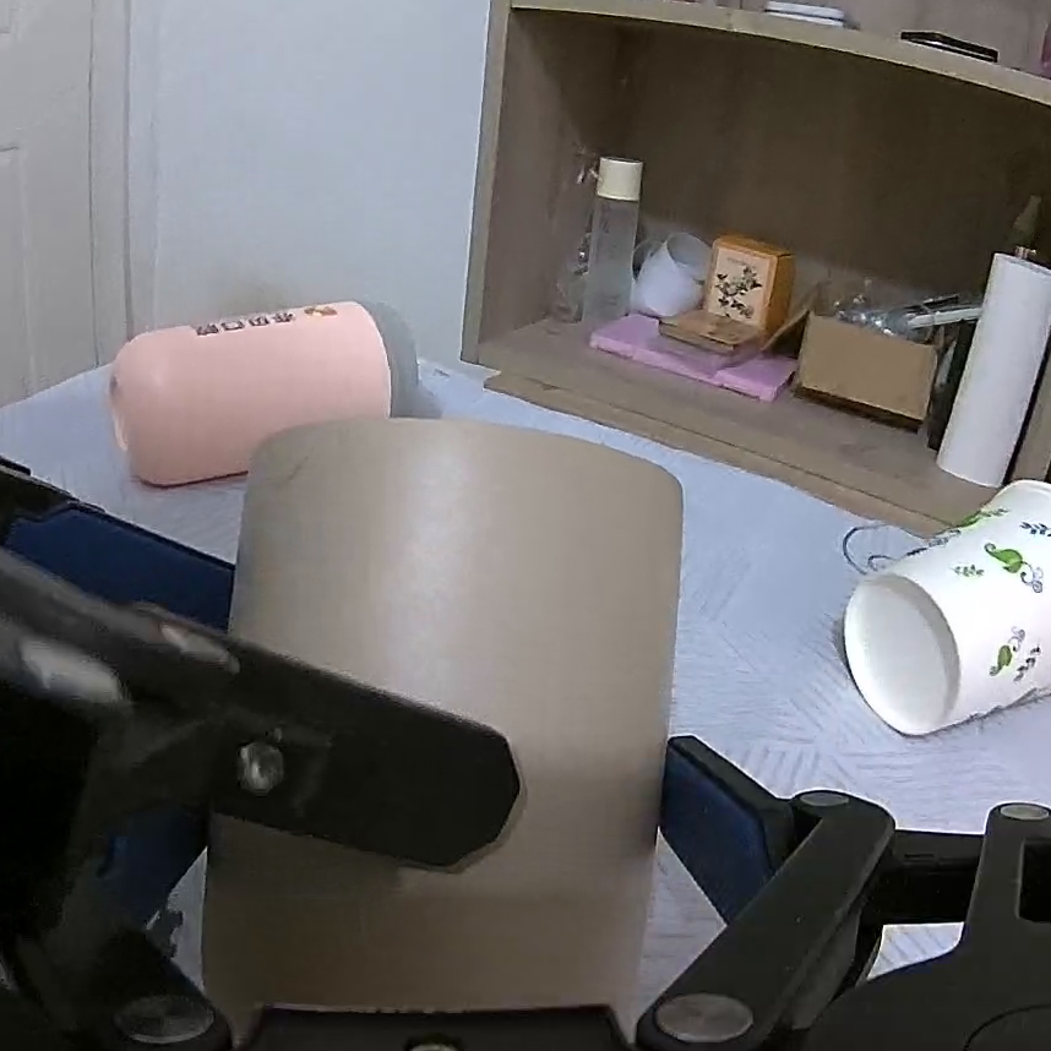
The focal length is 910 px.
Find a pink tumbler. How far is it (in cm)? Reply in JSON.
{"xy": [194, 393], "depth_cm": 32.8}
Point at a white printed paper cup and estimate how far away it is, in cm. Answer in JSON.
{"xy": [996, 615], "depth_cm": 23.1}
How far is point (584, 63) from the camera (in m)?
0.759
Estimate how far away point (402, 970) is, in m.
0.105
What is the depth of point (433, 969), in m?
0.105
